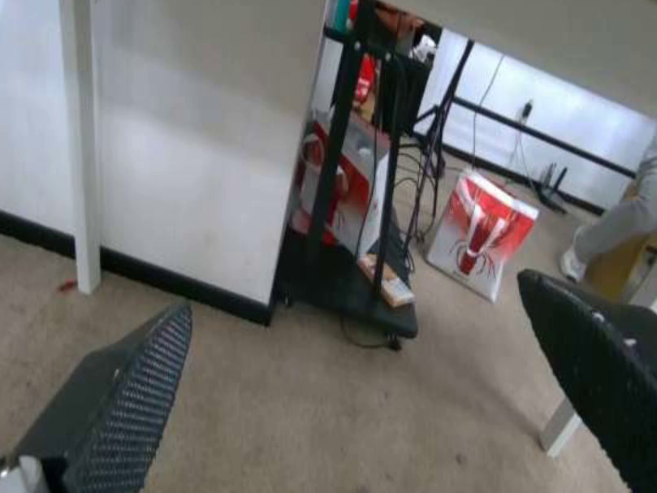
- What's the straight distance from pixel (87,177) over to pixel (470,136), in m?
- Approximately 2.685 metres.
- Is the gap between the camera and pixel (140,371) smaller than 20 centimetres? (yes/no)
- Yes.
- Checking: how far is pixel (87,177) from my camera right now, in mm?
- I'd say 819 millimetres.
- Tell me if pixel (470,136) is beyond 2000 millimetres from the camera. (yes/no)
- Yes.
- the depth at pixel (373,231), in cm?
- Pixel (373,231) sits about 112.2 centimetres away.
